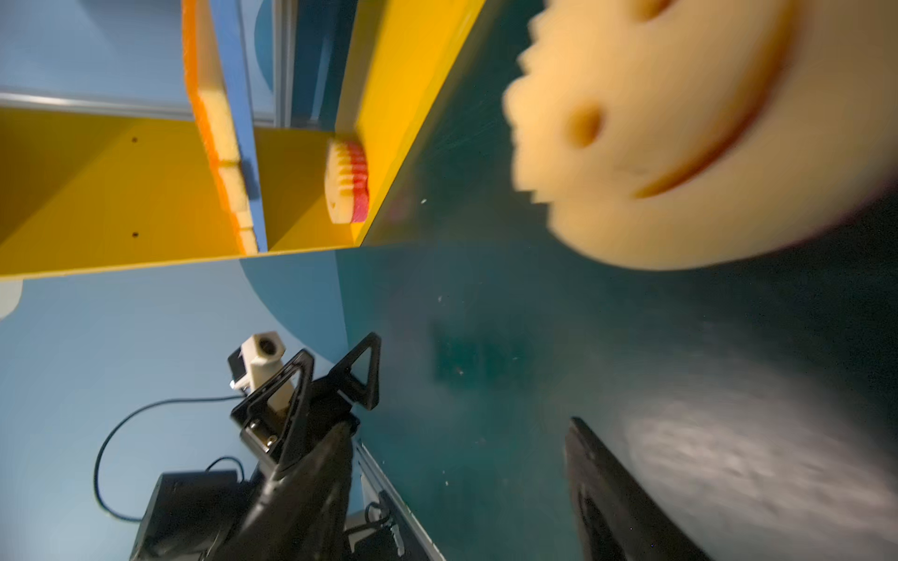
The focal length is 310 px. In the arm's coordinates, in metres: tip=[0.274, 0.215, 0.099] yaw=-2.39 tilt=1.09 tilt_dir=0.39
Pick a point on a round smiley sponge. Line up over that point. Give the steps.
Round smiley sponge: pixel (703, 121)
Going straight down, the gripper lands at: (627, 362)
Offset right in the picture ≈ 0.036 m
Offset up in the picture ≈ 0.083 m
Picture right, in the arm's axes = (cos(yaw), sin(yaw)) = (cos(-2.39), sin(-2.39)) = (-0.731, -0.683)
Picture up, in the arm's axes = (-sin(yaw), cos(yaw)) = (0.683, -0.731)
Move = offset right · picture right + offset up · picture up = 0.036 · (-0.731, -0.683) + 0.083 · (0.683, -0.731) = (0.030, -0.085) m
Goal = tip + move = (0.274, 0.215) + (0.030, -0.085) = (0.304, 0.130) m
Length of the move = √(0.030² + (-0.085)²) = 0.090 m
Lined up already (within 0.02 m)? 0.090 ≥ 0.02, so no
